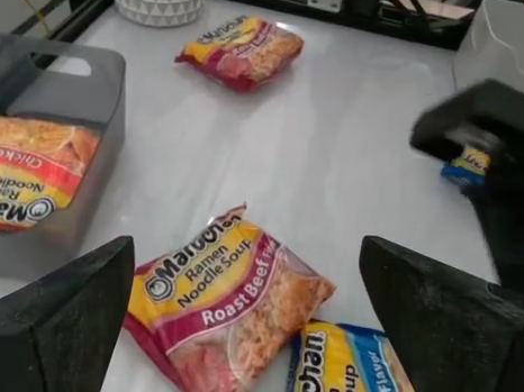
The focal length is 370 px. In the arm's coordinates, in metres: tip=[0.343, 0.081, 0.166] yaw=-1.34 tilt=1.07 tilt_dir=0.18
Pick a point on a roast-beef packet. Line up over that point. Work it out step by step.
Roast-beef packet: at (226, 291)
Going straight down, the gripper lands at: (214, 379)
Offset right in the image: about 0.007 m
Offset up in the image: about 0.053 m
Image right, in the arm's axes = (cos(yaw), sin(yaw)) = (cos(-1.34), sin(-1.34)) = (0.229, -0.973)
Image up, in the arm's axes = (-sin(yaw), cos(yaw)) = (0.973, 0.229)
Move = offset right * image right + offset up * image up = 0.007 * (0.229, -0.973) + 0.053 * (0.973, 0.229) = (0.053, 0.005) m
Target = tip + move = (0.343, 0.081) + (0.053, 0.005) = (0.396, 0.086) m
Length of the move = sqrt(0.053^2 + 0.005^2) = 0.053 m
Already lined up (within 0.02 m)? 0.053 >= 0.02, so no
